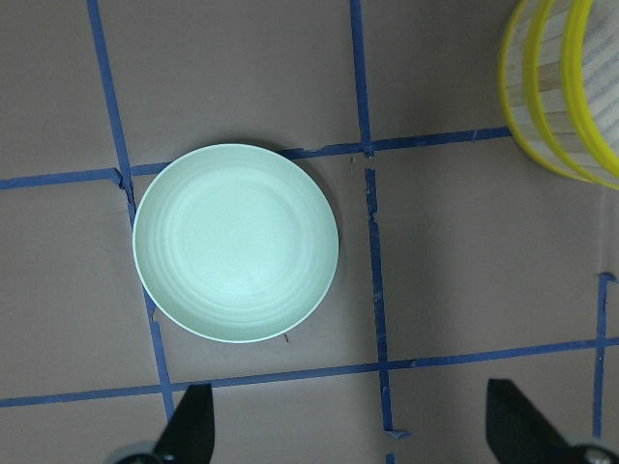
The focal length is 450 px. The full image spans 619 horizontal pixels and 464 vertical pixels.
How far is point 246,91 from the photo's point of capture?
0.43 metres

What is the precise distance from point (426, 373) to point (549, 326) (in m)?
0.14

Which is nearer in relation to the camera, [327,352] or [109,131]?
[109,131]

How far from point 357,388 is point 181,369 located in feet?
0.64

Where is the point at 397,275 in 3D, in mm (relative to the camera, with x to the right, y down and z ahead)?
(91, 45, 473)

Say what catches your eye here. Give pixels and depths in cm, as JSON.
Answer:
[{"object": "pale green plate", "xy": [237, 243], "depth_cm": 45.7}]

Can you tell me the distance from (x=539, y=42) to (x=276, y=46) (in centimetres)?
22.5

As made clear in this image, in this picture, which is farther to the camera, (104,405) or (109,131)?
(104,405)

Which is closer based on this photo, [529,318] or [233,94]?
[233,94]

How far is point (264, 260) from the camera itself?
0.46 m

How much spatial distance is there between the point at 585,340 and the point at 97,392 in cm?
54.3

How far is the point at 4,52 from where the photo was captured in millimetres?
418

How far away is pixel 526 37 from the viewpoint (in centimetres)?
37.8

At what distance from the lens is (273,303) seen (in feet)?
1.53

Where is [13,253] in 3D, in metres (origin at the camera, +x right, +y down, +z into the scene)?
(-0.307, 0.020, 0.459)

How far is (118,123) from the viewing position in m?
0.43

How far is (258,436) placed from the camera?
0.51 metres

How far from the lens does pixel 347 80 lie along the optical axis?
1.409 ft
